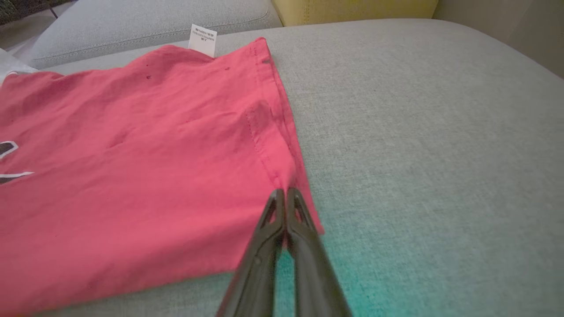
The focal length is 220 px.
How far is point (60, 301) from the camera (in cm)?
9.8
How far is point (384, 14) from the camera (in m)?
0.412
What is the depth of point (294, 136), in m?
0.153
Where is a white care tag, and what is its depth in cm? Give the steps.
Position in the image: (202, 40)
Opposite edges: (199, 51), (207, 28)
Size in the image = sqrt((207 - 199)**2 + (51 - 28)**2) = 24 px
Actual size ~ 2.6 cm
Distance from the camera = focal length * actual size / size in the image = 220 * 2.6 / 24 = 23.8 cm
